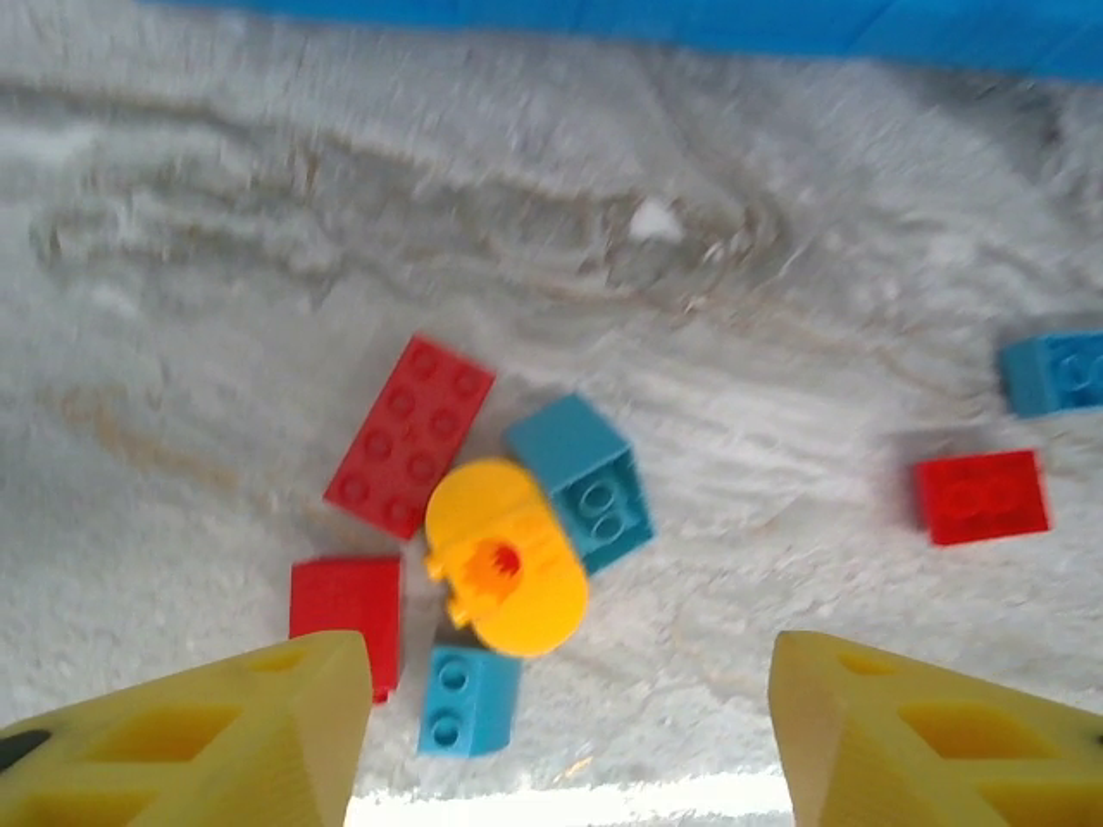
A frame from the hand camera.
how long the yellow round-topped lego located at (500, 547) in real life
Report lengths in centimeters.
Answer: 6.2 centimeters
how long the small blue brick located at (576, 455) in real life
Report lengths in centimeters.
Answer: 6.0 centimeters
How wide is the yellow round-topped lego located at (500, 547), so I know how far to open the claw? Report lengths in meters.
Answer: 0.038 meters
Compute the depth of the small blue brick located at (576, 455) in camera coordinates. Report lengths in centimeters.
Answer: 21.7 centimeters
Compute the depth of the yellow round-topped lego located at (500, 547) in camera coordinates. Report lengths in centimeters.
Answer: 21.1 centimeters
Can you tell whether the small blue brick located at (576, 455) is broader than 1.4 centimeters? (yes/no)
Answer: Yes
